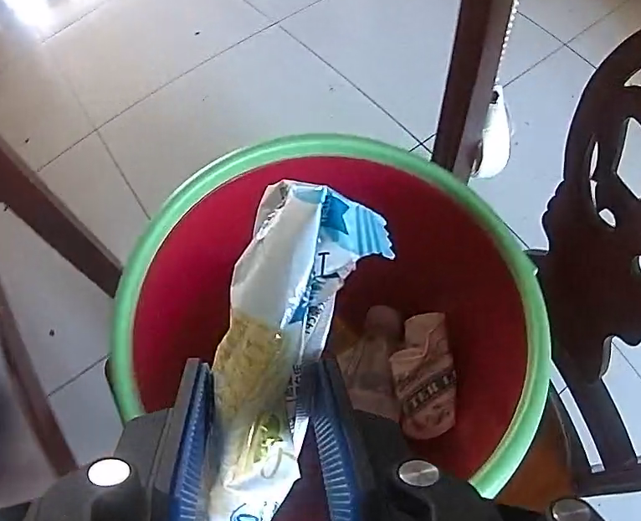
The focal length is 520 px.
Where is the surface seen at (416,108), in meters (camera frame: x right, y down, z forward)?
(0.237, -0.363, 1.193)

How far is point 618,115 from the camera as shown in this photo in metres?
0.277

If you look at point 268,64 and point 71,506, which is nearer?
point 71,506

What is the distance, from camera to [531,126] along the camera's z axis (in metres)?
1.152

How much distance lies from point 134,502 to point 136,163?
1.230 metres

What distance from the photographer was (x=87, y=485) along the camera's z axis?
70 millimetres

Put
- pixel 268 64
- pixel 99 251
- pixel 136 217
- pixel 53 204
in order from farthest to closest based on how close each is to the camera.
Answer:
pixel 268 64 > pixel 136 217 > pixel 99 251 > pixel 53 204

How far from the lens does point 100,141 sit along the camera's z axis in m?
1.242

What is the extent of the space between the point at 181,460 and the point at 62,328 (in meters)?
1.099

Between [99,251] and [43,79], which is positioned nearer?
[99,251]

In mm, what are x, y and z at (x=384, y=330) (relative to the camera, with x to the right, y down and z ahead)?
(58, 62, 457)

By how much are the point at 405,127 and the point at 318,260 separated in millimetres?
1127

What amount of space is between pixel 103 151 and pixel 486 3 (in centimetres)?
114.5

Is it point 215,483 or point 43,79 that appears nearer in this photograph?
point 215,483

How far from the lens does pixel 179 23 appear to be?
1432mm

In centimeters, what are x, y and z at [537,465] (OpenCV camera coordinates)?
(22.3, 20.3, 45.5)

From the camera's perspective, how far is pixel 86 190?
1175 millimetres

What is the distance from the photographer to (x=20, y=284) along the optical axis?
1.087m

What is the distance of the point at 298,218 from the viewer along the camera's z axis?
105mm

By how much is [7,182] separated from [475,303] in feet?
2.153

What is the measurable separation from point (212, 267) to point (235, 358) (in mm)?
249

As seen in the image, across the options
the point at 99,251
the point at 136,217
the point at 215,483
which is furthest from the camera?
the point at 136,217

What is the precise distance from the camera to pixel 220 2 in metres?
1.460
